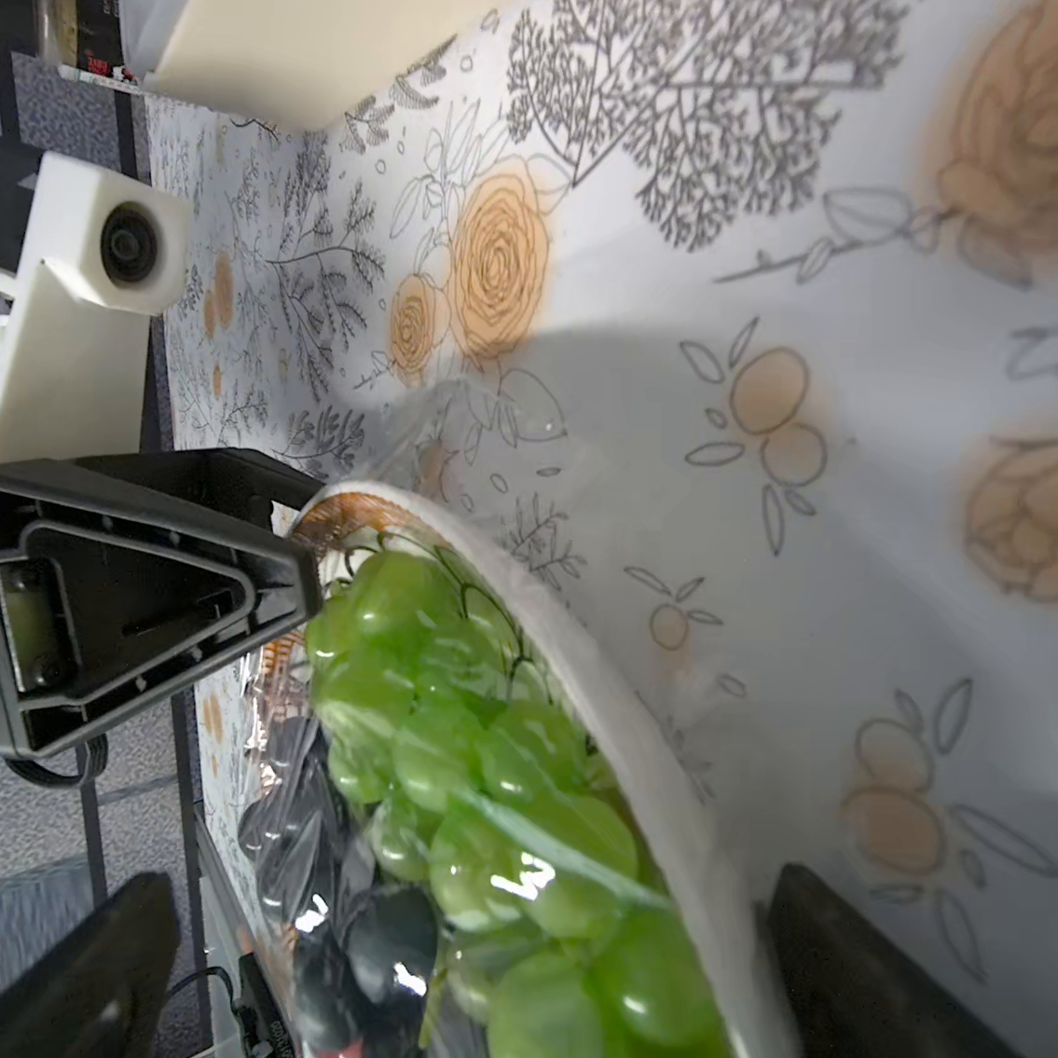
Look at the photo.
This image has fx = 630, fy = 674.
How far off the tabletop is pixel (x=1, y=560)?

roughly 10.4 cm

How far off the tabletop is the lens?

roughly 9.5 cm

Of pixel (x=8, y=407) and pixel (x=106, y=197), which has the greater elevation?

pixel (x=8, y=407)

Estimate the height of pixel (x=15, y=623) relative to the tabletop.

roughly 10.3 cm

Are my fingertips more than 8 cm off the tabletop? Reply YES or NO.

NO

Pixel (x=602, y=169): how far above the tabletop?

roughly 0.0 cm

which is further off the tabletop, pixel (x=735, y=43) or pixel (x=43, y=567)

pixel (x=43, y=567)

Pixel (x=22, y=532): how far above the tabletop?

roughly 10.0 cm

